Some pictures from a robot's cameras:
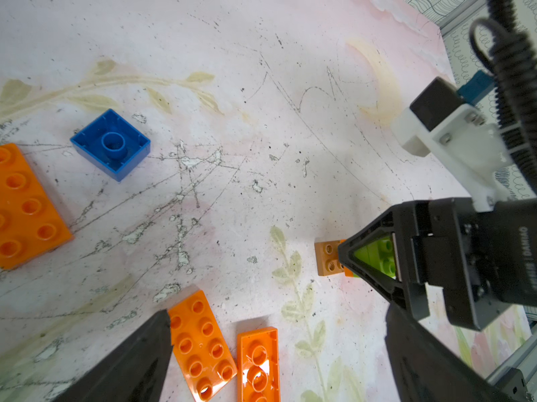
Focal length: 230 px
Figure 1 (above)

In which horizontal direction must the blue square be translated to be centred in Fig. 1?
Right.
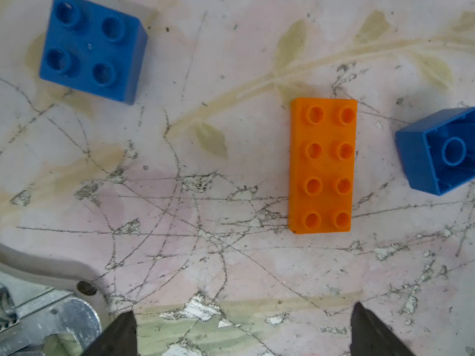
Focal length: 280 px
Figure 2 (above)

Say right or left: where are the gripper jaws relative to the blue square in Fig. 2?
Right.
